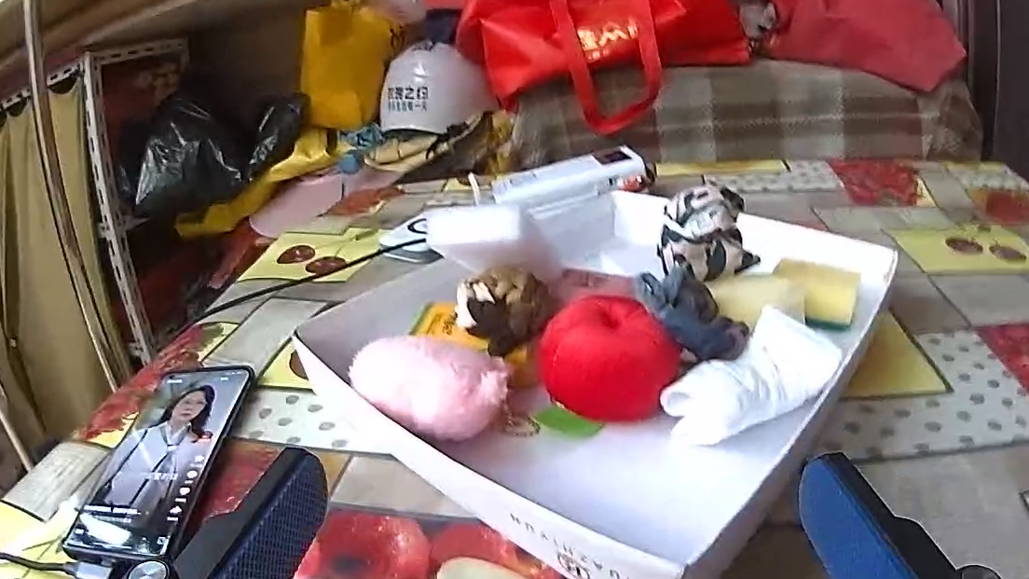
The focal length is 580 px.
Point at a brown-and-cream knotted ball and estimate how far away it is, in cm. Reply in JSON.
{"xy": [500, 303], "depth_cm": 29.5}
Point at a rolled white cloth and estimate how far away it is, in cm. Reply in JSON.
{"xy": [757, 382], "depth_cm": 24.2}
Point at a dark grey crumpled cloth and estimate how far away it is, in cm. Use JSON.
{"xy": [692, 312], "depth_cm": 26.7}
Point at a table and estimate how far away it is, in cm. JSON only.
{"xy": [990, 531], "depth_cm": 17.7}
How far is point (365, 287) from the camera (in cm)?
44.7
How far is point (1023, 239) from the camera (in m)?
0.432
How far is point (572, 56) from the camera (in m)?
0.729
